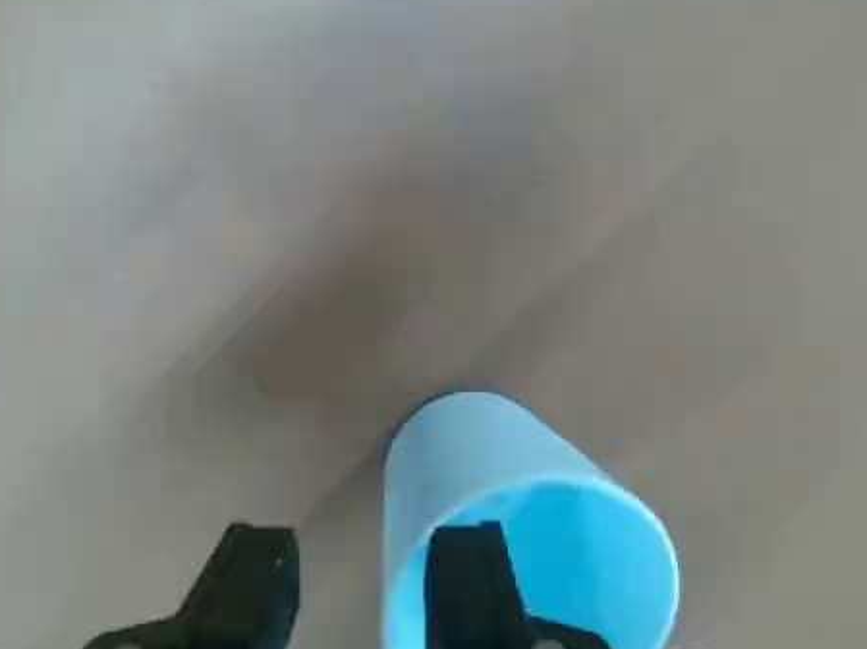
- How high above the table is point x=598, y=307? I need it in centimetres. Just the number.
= 0.0
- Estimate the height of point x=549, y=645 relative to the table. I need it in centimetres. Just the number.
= 14.9
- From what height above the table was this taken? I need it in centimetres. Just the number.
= 23.3
